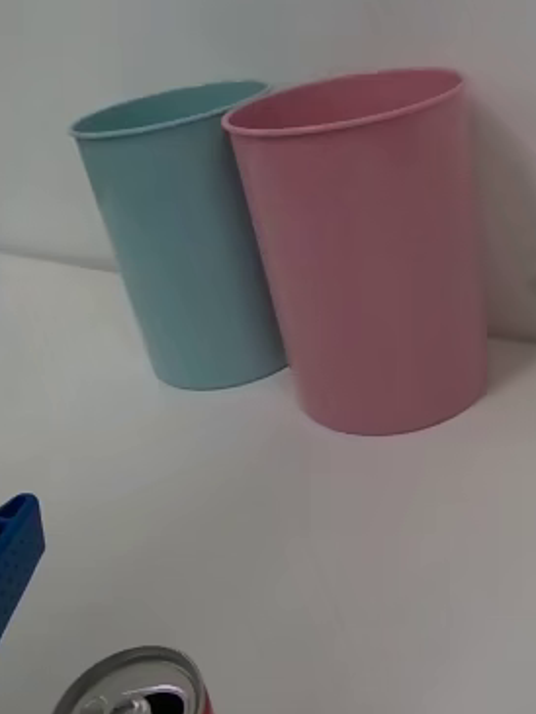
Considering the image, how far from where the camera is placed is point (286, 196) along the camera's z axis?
0.468m

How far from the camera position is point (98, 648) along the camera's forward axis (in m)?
0.430

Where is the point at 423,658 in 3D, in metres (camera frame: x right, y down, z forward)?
(0.075, 0.144, 0.376)

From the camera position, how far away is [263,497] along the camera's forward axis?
0.508 metres

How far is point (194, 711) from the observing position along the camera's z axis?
262 millimetres

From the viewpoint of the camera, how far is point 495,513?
1.470ft

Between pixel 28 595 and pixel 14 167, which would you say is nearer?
pixel 28 595

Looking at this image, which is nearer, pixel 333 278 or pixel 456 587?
pixel 456 587

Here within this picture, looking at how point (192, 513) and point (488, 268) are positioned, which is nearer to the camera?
point (192, 513)

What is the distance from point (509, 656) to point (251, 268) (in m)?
0.337

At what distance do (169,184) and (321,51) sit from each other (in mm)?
172

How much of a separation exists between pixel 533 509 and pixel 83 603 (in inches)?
10.43

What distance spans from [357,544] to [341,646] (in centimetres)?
7.1

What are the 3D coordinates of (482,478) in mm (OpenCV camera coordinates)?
(133, 75, 478)

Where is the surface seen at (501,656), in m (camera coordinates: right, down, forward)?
(0.110, 0.141, 0.367)

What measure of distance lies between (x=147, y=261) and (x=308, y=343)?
0.492ft

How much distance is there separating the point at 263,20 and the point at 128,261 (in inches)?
9.03

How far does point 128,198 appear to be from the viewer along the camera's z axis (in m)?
0.568

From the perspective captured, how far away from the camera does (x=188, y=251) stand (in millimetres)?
580

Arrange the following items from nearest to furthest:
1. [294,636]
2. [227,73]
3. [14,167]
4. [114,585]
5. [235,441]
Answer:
[294,636]
[114,585]
[235,441]
[227,73]
[14,167]

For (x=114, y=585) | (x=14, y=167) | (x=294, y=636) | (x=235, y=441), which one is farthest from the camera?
(x=14, y=167)

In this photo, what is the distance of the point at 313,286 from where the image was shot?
49.7cm

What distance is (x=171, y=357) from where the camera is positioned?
0.642m
